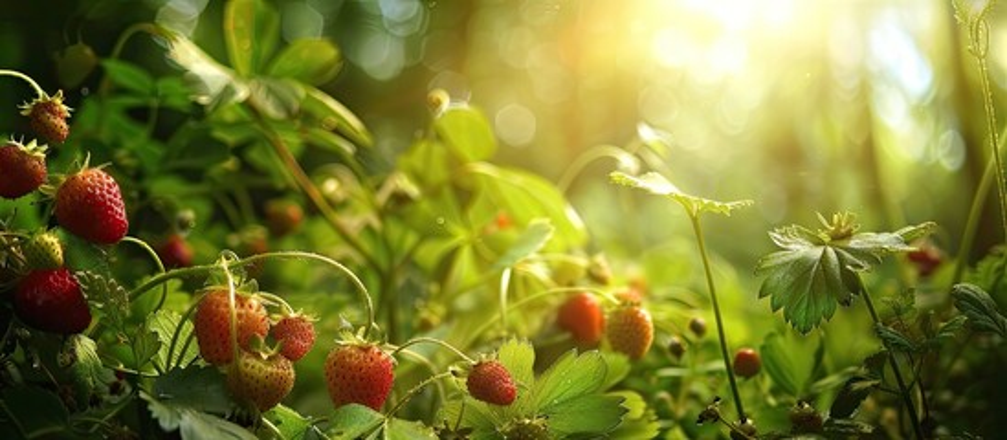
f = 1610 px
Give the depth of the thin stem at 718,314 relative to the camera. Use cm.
Its depth is about 35.9 cm.
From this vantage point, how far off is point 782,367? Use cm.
Its depth is about 39.0 cm.
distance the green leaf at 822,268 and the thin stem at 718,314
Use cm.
Somewhere around 3.6 cm.
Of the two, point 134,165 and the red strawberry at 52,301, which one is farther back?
Probably point 134,165.
